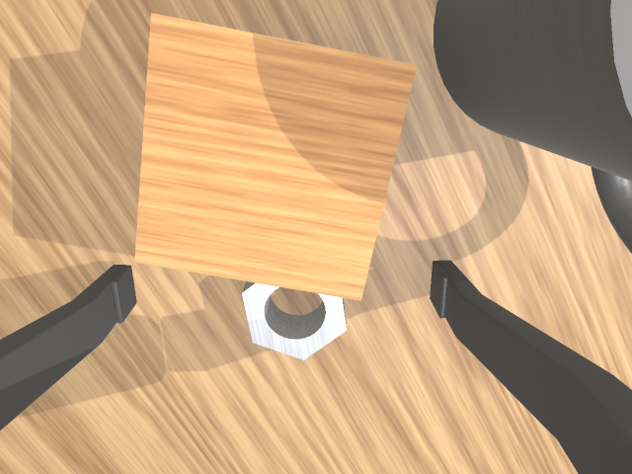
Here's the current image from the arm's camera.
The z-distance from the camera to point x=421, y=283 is 0.175 m.
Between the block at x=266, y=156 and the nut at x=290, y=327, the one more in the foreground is the block.
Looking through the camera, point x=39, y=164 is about 0.163 m away.
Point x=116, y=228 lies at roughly 0.170 m from the camera.
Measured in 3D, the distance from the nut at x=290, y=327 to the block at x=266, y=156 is 0.081 m.
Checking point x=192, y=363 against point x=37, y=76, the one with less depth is point x=37, y=76.
